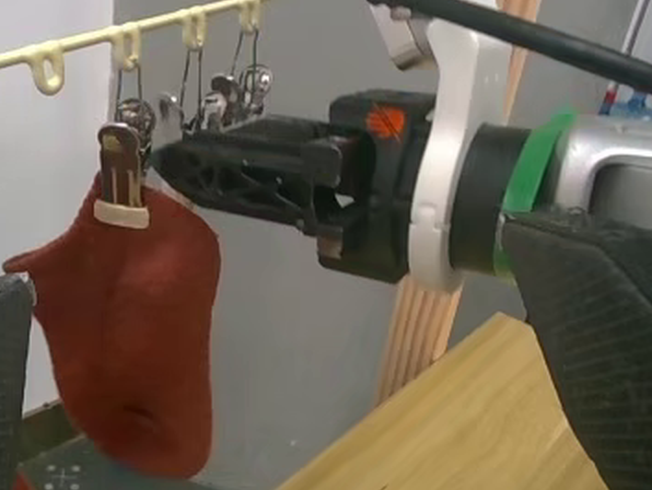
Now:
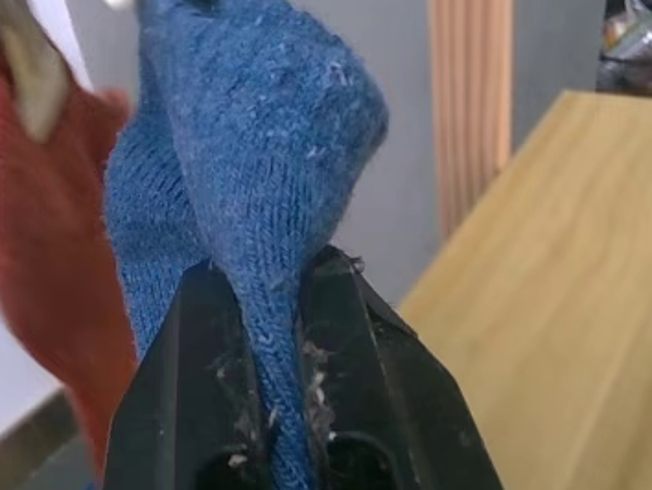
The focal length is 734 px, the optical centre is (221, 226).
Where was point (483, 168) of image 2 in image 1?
[422, 355]
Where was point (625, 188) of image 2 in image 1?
[522, 403]
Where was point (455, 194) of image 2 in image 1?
[397, 368]
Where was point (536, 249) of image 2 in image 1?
[445, 429]
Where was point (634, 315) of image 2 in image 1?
out of view
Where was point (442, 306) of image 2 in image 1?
[365, 451]
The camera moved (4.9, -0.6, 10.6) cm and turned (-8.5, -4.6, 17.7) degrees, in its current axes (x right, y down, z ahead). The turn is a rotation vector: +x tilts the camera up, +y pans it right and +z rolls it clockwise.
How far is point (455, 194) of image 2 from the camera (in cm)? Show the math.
Same point in image 1: (397, 368)
Lens distortion: small
Corrected for the turn = (397, 368) rotated by (8.5, 4.6, -17.7) degrees = (476, 191)
Disparity in x = 476 − 455 = 21 px
Pixels from centre = 476 − 221 = 255 px
Depth = (focal length × move right − pixels from centre × move ahead) ÷ disparity = (734 × 4.9 − 255 × 10.6) ÷ 21 = (3596.6 − 2703) ÷ 21 = 893.6 ÷ 21 = 42.6 cm
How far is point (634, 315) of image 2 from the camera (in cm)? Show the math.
Same point in image 1: out of view, so can't triangulate
Depth ≈ 37.4 cm
